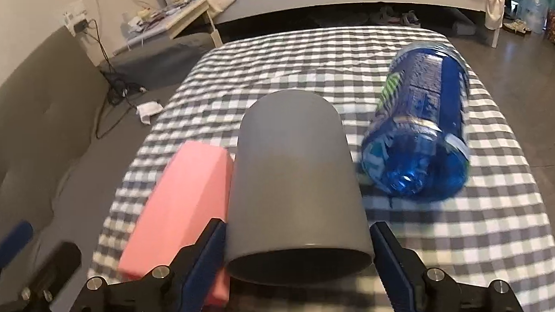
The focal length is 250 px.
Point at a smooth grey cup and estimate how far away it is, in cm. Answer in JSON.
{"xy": [297, 223], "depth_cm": 8.9}
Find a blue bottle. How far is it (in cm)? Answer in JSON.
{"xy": [415, 154], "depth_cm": 11.9}
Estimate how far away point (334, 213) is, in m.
0.094
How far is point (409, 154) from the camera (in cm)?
12.2
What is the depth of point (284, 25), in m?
1.578
